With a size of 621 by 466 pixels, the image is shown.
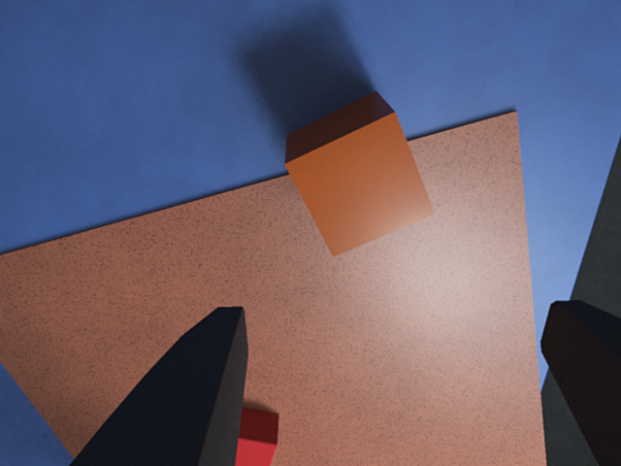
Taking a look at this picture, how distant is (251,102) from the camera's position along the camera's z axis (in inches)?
10.51

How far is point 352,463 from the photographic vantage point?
0.40 m

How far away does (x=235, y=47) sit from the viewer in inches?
9.99

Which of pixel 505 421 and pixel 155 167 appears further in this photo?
pixel 505 421

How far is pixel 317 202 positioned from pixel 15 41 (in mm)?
186

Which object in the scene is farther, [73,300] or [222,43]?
[73,300]

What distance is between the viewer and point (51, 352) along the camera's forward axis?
34.1 cm

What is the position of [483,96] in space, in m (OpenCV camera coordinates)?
(0.100, -0.079, 0.269)

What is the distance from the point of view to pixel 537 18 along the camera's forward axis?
0.25 m

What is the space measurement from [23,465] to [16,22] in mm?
358

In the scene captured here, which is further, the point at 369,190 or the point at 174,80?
the point at 174,80

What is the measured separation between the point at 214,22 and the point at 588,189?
9.76 inches

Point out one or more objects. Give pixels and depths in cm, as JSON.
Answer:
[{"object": "block", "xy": [357, 174], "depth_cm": 22.5}, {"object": "box", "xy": [257, 438], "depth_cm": 34.7}]

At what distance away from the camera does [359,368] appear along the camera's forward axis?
1.162ft

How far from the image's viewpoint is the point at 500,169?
0.938ft

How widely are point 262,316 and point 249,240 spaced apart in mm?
61

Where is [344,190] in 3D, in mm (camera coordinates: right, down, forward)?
(17, -21, 229)

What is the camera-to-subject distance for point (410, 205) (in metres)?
0.23
